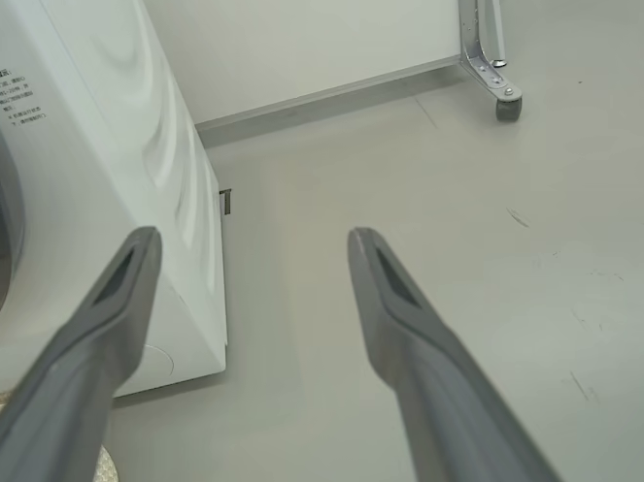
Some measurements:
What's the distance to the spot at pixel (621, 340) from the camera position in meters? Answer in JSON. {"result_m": 0.583}
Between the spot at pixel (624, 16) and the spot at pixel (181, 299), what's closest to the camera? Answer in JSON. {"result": "spot at pixel (181, 299)"}
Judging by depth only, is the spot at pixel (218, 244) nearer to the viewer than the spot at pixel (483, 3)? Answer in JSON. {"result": true}
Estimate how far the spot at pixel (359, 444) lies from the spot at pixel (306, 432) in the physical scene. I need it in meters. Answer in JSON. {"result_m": 0.059}
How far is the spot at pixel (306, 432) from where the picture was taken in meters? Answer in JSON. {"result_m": 0.553}
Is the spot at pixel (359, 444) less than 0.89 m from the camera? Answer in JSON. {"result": true}
